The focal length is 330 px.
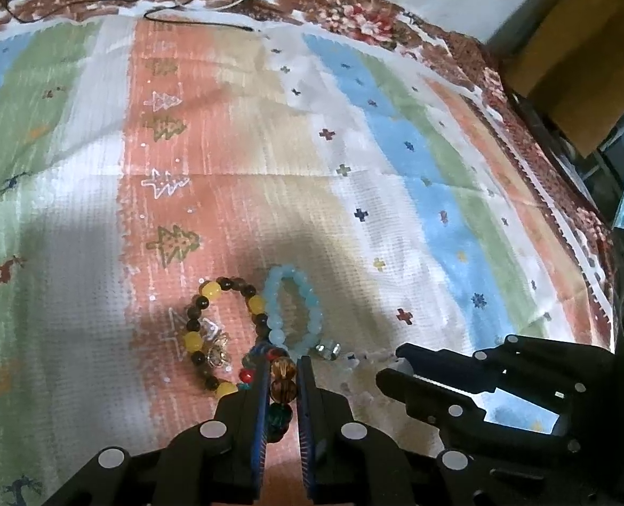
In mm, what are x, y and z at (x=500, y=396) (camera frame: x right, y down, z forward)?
(208, 147, 288)

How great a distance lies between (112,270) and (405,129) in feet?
1.47

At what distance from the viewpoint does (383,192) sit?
14.43 inches

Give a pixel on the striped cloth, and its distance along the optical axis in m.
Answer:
(62,203), 0.209 m

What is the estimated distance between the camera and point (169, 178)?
265mm

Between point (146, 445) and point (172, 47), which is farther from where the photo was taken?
point (172, 47)

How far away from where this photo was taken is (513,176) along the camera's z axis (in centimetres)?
65.7

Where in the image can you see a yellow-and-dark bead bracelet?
(204, 332)

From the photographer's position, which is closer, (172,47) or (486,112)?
(172,47)

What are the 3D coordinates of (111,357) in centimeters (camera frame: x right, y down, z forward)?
(-12.9, 6.5, 17.5)

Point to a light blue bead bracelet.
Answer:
(295,310)

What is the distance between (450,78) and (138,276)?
3.258 feet

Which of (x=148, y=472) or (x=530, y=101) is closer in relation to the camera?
(x=148, y=472)

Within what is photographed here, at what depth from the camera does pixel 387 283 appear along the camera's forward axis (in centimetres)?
30.6

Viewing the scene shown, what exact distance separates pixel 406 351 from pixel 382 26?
90.7 cm

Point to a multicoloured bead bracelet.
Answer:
(283,391)

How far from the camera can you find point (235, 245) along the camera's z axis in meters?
0.26

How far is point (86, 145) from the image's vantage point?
0.24 m

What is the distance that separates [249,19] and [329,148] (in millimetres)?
391

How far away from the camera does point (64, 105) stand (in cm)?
25.6

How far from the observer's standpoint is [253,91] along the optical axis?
0.38 meters
